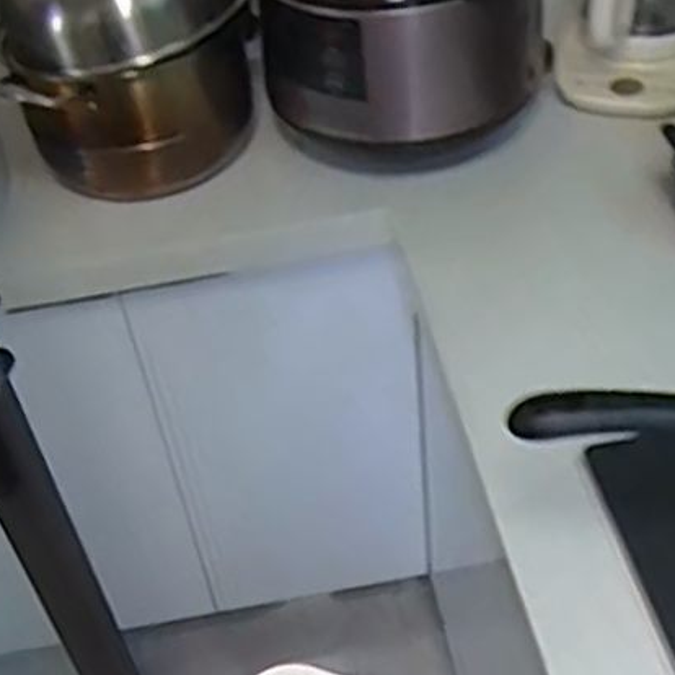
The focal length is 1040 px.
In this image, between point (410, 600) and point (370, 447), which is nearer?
point (370, 447)

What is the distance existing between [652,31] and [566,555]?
0.680 m

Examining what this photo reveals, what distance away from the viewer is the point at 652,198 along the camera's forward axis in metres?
1.147

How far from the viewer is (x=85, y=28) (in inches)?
37.92

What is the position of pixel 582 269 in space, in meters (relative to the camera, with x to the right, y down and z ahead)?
(0.277, -0.077, 1.186)

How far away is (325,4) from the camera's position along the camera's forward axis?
3.167 ft

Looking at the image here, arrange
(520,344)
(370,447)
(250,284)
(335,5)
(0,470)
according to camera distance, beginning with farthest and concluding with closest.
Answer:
(370,447) > (520,344) > (250,284) > (335,5) > (0,470)

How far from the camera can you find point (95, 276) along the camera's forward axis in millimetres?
1023

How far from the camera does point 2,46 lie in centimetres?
106.5

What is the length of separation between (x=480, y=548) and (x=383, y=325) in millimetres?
458

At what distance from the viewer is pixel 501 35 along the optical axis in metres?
1.020

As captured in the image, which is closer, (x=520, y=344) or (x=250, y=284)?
(x=250, y=284)

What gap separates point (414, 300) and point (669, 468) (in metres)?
0.471

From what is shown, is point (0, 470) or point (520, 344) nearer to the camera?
point (0, 470)

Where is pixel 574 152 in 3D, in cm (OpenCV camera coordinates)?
(25.2, -19.7, 111.4)

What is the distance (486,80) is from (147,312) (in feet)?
1.392

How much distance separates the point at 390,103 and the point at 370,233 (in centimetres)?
14.5

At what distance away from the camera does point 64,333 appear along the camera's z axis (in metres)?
1.098

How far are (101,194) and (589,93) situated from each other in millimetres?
556

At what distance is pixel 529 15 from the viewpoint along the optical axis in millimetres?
1038

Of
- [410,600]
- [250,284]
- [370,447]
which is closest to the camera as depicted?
[250,284]

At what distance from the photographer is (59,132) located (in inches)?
39.84

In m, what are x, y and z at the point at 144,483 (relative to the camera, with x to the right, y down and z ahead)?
(-0.255, 0.193, 1.358)
